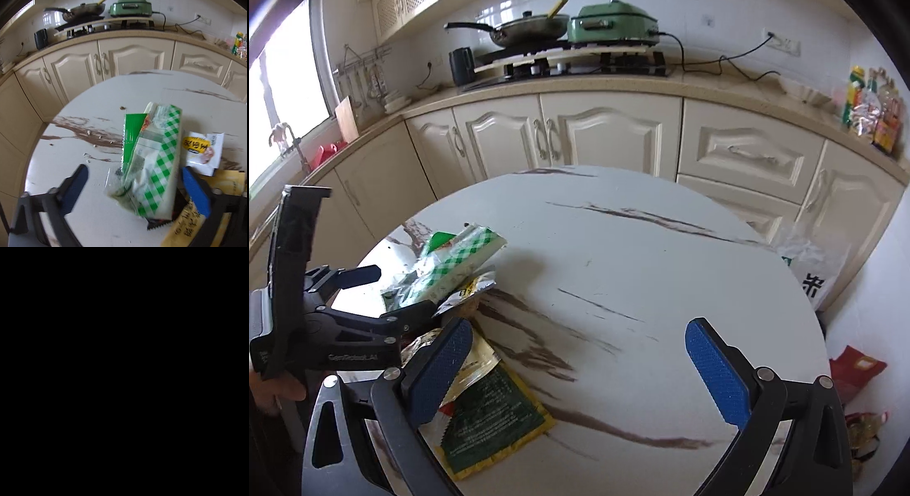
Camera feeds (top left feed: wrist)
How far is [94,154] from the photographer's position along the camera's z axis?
132mm

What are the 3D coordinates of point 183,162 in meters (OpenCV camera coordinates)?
(0.059, 0.039, 0.104)

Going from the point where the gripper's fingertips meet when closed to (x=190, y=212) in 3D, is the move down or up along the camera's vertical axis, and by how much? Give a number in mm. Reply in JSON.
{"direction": "down", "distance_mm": 31}

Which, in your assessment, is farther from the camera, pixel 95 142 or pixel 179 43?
pixel 179 43

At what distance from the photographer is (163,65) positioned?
550 millimetres

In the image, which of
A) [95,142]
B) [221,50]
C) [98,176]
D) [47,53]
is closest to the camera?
[98,176]

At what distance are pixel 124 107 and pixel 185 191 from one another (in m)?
0.14

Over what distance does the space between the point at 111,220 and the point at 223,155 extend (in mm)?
155

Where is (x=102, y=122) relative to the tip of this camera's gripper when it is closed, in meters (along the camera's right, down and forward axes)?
(-0.040, -0.047, 0.036)

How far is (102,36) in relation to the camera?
457 millimetres

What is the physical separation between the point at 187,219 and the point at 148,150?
0.246 feet

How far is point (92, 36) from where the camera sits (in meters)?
0.46

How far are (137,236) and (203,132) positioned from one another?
15.1 centimetres

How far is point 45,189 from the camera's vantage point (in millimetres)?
102

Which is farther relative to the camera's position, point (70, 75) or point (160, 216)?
point (70, 75)

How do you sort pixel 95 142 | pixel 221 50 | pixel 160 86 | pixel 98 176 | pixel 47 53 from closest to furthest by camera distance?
pixel 98 176 → pixel 95 142 → pixel 160 86 → pixel 221 50 → pixel 47 53

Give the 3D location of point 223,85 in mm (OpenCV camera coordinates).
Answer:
(630, -268, 544)

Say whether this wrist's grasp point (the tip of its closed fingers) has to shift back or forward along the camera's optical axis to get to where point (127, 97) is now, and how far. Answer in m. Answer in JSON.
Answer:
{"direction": "forward", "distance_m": 0.071}

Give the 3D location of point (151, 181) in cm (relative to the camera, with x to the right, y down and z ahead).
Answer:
(2.2, 4.6, 8.7)

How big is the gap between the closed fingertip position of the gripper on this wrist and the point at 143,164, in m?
0.03

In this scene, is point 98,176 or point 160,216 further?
point 98,176

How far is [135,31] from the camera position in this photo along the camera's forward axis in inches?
16.93

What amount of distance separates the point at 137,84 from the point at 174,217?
219 millimetres

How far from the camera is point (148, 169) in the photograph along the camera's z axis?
94 mm

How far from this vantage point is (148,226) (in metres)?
0.08

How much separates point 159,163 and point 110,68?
0.61 m

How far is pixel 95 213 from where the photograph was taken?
3.47 inches
